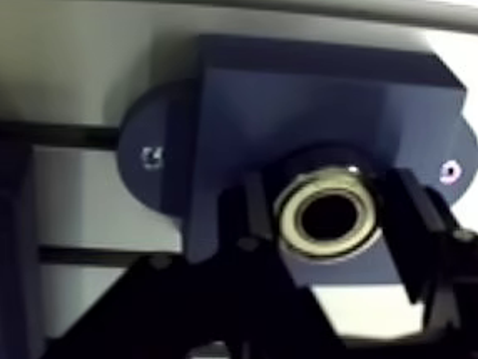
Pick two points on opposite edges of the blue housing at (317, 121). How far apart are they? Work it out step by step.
Real size ~ 10.4 cm
Endpoints: (118, 167), (464, 88)
Apparent size = sqrt((464 - 118)**2 + (167 - 88)**2) = 355 px
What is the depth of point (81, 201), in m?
0.21
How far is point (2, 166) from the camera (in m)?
0.18
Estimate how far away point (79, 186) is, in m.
0.21
